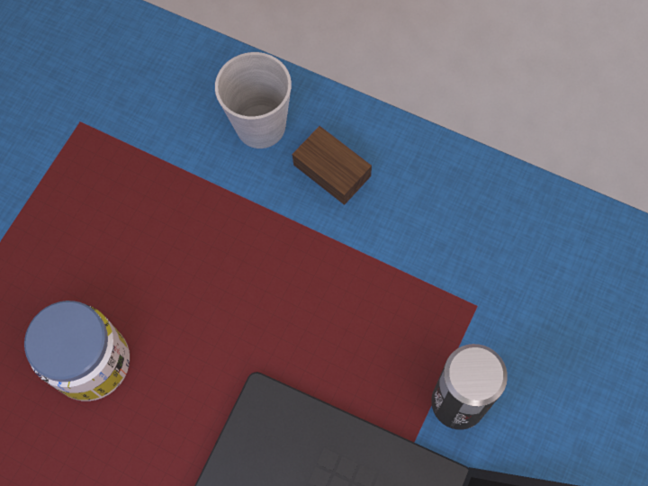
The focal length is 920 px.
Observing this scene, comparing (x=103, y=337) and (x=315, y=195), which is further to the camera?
(x=315, y=195)

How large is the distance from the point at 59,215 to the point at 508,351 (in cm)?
48.7

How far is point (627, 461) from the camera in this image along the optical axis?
0.869 m

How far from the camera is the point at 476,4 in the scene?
6.547 ft

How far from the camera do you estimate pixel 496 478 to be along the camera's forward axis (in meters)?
0.813

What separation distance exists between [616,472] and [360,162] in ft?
1.293

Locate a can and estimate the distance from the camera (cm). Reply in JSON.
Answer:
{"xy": [468, 386], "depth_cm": 76.2}

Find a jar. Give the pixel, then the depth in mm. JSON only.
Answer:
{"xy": [76, 350], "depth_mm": 822}

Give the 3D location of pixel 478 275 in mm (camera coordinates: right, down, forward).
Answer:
(158, 34, 937)

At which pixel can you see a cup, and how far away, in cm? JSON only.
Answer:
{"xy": [255, 95], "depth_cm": 99.1}

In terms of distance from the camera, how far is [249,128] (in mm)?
932

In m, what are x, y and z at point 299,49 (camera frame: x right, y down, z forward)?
(-0.053, -0.415, 1.967)

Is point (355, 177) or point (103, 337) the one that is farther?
point (355, 177)

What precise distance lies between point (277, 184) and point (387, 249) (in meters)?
0.137

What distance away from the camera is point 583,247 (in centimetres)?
94.5

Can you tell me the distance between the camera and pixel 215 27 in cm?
199.2

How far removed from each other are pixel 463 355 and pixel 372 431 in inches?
5.91

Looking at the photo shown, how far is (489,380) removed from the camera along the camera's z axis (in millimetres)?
764

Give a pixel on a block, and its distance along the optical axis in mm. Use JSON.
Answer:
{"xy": [331, 165], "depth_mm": 954}

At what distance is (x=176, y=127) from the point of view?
1.005 m
